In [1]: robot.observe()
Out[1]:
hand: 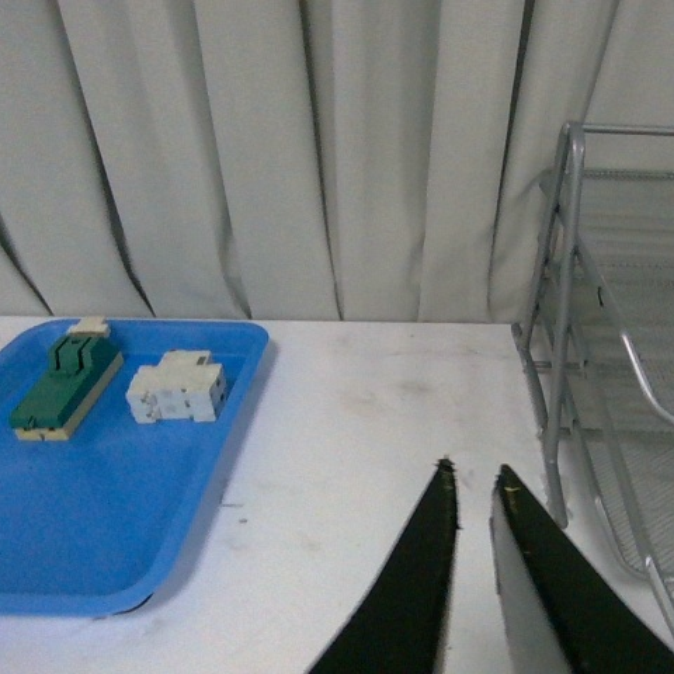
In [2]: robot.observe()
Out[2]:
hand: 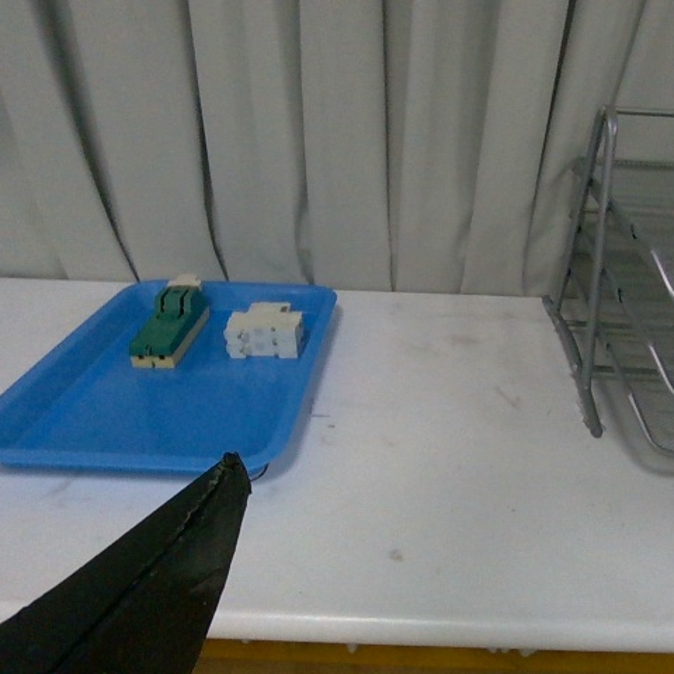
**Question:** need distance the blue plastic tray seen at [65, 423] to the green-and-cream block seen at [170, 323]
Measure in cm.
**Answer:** about 14.6 centimeters

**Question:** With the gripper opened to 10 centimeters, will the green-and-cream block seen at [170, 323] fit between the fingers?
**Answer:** yes

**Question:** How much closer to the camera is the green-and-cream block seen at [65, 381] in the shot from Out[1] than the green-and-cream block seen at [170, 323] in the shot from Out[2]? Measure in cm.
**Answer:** 9.1 centimeters

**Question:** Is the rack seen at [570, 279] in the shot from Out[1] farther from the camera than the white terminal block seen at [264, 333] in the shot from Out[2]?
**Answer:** no

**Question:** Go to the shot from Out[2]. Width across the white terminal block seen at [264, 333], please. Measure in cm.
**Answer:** about 8.1 centimeters

